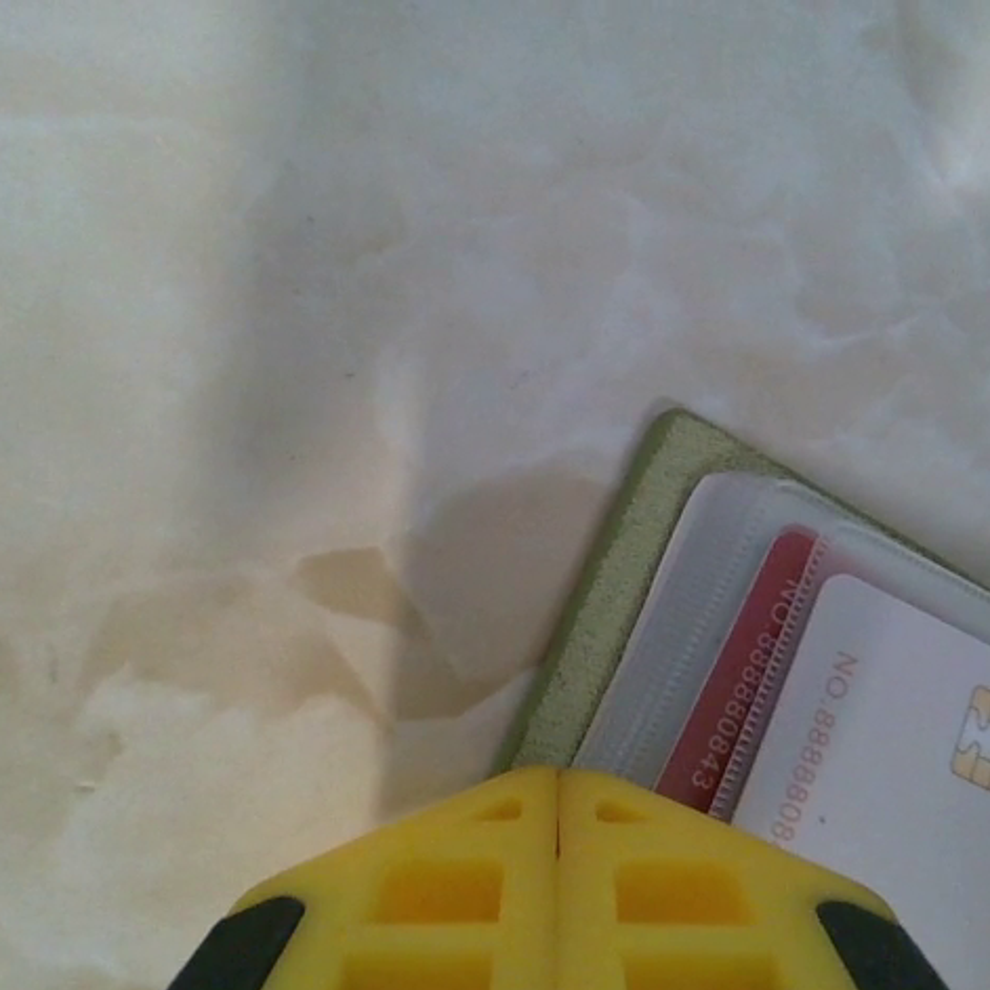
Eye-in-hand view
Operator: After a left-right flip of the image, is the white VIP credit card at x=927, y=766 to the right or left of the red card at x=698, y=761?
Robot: Left.
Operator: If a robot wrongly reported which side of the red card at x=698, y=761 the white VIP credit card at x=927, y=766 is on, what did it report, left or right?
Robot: Left.
